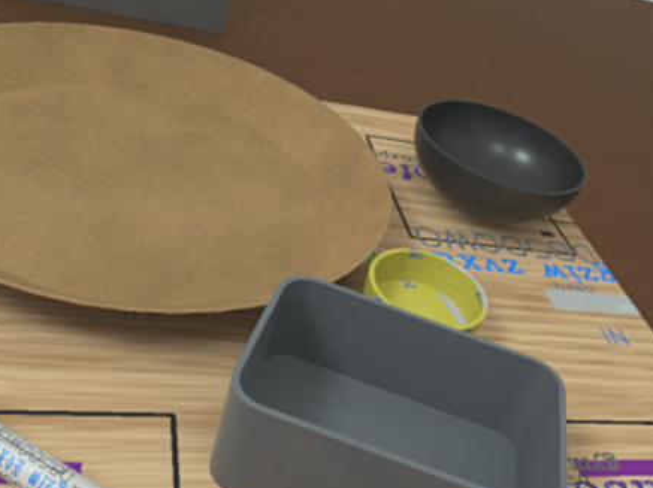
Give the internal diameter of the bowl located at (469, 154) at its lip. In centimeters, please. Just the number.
10.9
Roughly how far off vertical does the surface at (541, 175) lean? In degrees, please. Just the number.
39
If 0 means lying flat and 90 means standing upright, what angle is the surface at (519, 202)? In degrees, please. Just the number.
80
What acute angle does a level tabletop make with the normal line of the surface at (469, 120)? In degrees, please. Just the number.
15
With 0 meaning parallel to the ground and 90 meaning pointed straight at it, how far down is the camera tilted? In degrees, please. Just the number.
34
